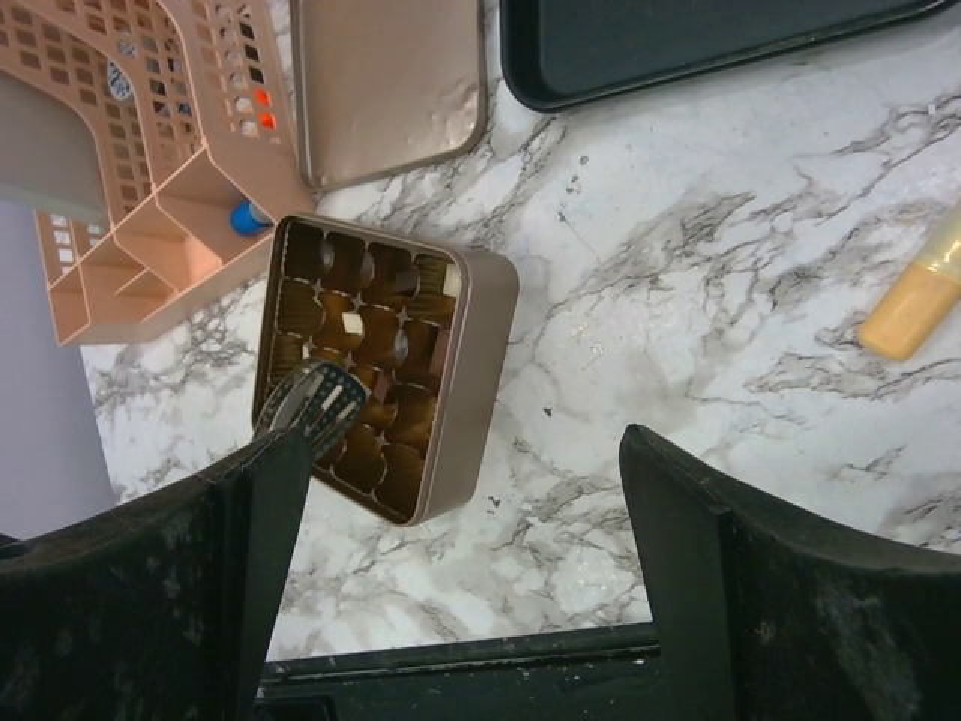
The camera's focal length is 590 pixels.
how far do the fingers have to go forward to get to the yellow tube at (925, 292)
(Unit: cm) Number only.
10.4
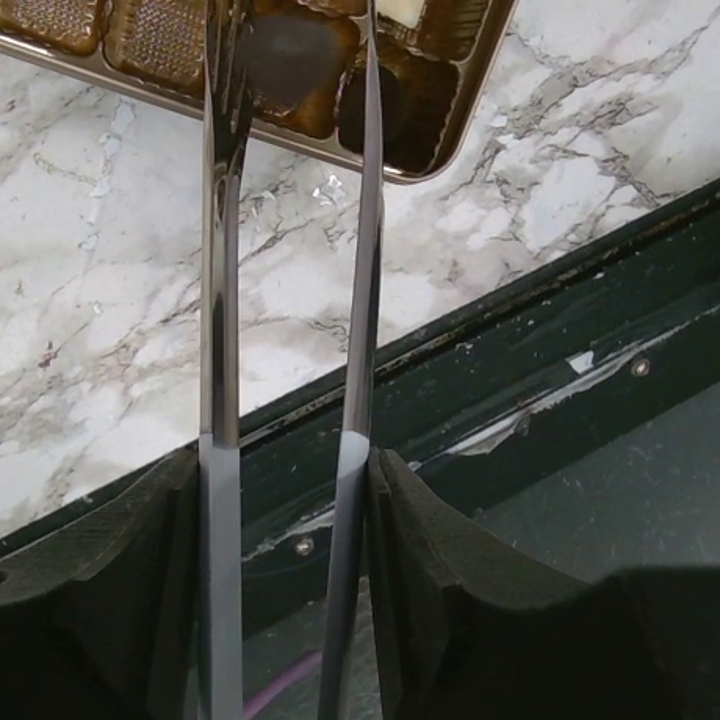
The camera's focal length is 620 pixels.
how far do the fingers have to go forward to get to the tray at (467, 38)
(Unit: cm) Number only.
16.9
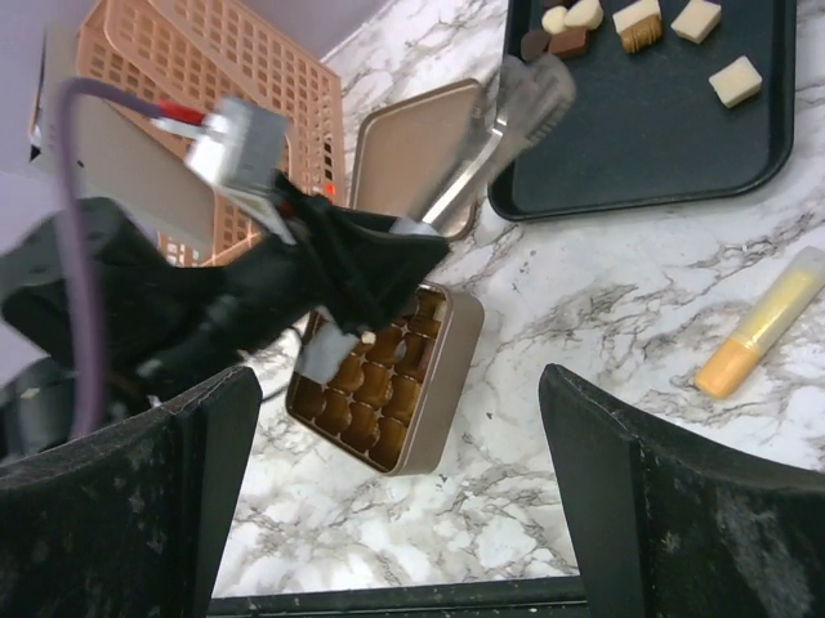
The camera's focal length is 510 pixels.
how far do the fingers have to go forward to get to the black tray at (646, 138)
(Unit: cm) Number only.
30.7
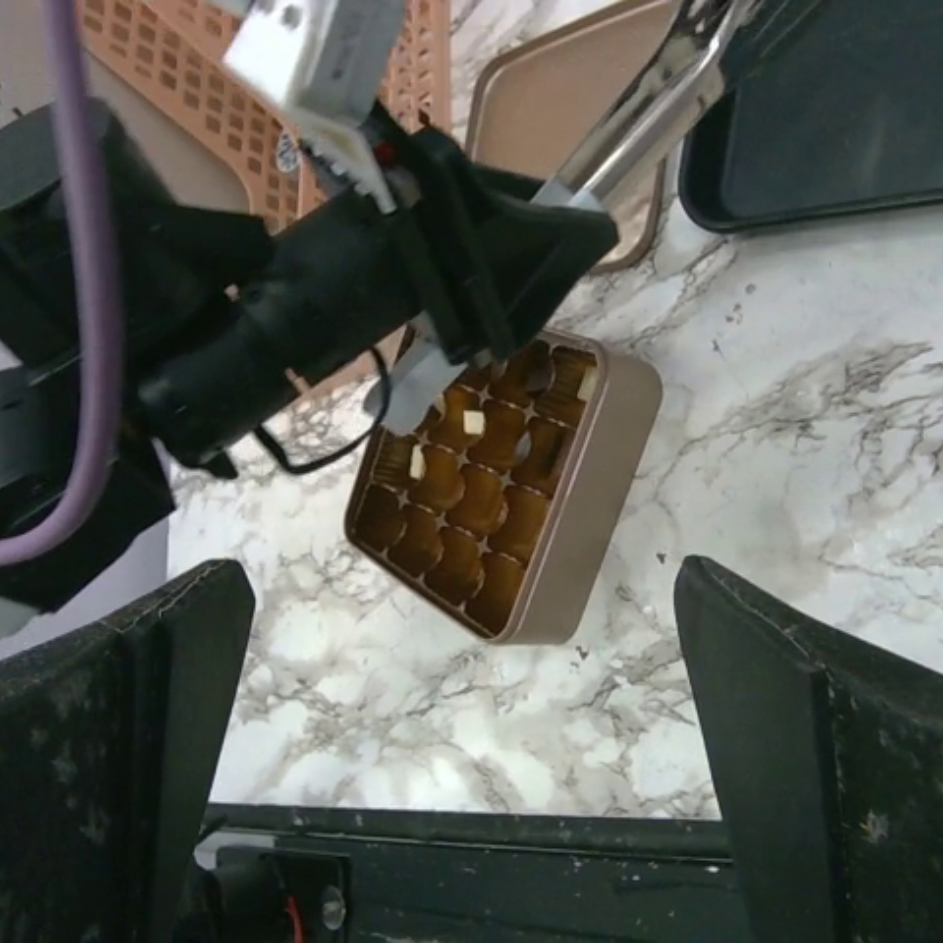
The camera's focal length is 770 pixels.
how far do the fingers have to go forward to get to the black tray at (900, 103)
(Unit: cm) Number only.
30.5
